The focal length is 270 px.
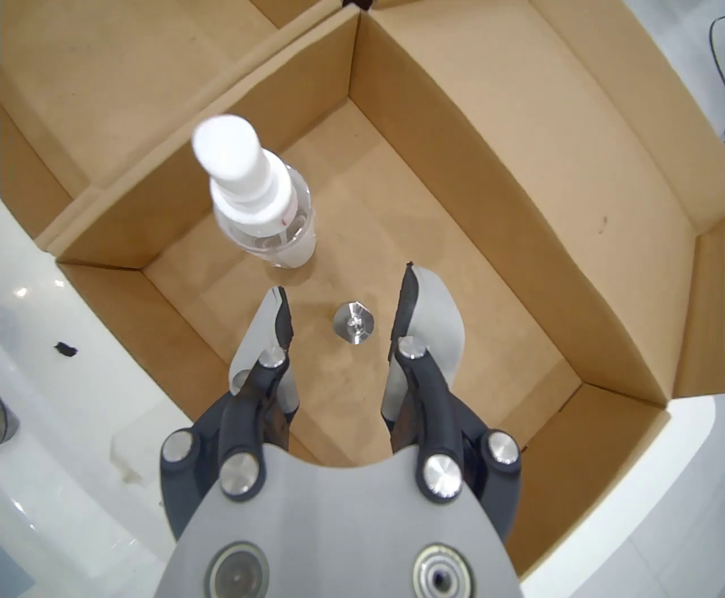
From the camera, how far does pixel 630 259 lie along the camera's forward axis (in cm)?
17.4

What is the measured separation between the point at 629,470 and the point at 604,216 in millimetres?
168

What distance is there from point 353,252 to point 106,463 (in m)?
0.246

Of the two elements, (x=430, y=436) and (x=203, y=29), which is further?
(x=203, y=29)

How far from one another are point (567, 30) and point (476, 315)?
272 millimetres

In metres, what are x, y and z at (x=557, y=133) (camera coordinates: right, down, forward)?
(0.139, -0.105, 0.176)

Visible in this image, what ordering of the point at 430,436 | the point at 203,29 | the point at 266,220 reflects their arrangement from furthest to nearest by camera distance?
1. the point at 203,29
2. the point at 266,220
3. the point at 430,436

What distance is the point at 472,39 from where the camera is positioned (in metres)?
0.167

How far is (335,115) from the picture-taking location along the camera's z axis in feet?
0.662

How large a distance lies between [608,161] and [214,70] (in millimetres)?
308

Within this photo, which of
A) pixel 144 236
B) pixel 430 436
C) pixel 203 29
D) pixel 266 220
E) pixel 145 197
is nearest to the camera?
pixel 430 436

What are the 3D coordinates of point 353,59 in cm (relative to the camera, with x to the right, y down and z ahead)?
(-0.1, -14.8, 17.0)

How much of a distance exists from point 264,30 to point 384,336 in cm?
25.3

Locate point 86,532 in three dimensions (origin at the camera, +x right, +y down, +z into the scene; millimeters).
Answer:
(-213, 196, 186)

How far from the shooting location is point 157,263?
0.189 m

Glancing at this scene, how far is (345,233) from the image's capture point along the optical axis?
0.204 metres

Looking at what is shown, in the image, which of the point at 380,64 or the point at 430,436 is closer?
the point at 430,436

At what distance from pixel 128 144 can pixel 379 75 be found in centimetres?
18.4

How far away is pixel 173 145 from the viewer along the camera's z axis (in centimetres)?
13.1

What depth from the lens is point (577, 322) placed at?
7.25 inches

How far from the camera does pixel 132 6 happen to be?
18.7 cm

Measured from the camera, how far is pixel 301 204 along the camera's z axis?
106 millimetres

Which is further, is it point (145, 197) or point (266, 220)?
point (145, 197)
